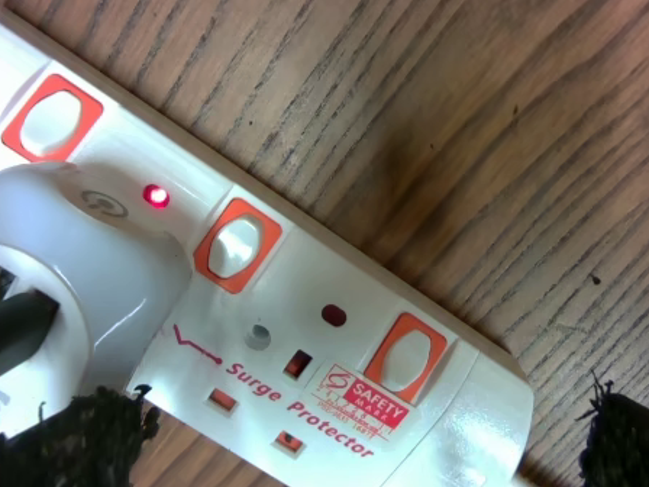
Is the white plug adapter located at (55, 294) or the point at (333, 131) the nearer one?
The white plug adapter located at (55, 294)
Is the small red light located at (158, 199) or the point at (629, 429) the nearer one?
The point at (629, 429)
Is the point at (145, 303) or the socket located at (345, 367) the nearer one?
The point at (145, 303)
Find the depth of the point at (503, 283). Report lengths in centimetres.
14.1 cm
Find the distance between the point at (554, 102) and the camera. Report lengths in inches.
5.0 in
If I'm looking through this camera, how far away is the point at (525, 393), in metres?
0.128 m
